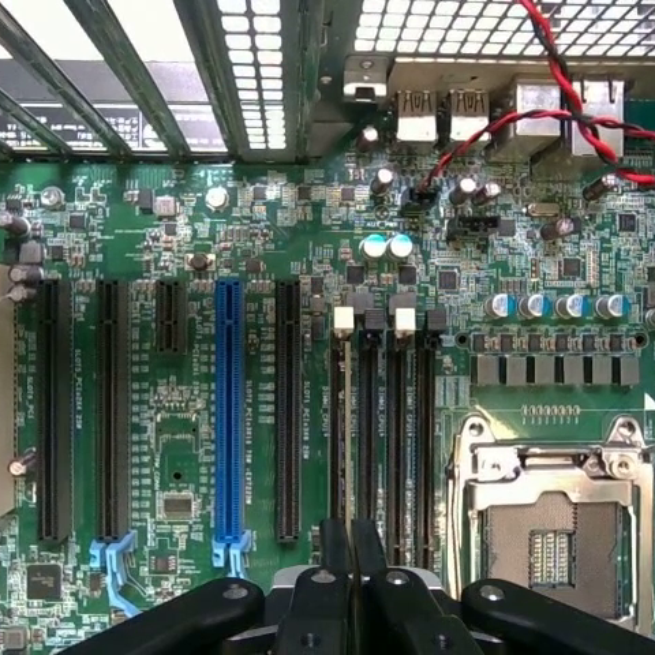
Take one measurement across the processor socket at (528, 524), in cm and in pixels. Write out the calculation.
Actual span ~ 7.6 cm
Edge pixels: (452, 524), (654, 526)
Span in the image = sqrt((654 - 452)**2 + (526 - 524)**2) = 202 px
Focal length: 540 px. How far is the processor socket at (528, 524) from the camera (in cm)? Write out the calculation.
Distance = focal length * actual span / span in the image = 540 * 7.6 / 202 = 20.3 cm
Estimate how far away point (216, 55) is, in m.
0.119
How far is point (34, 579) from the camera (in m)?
0.189
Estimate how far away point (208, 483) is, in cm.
19.3
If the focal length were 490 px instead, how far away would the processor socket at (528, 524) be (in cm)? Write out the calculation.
Distance = focal length * actual span / span in the image = 490 * 7.6 / 202 = 18.4 cm
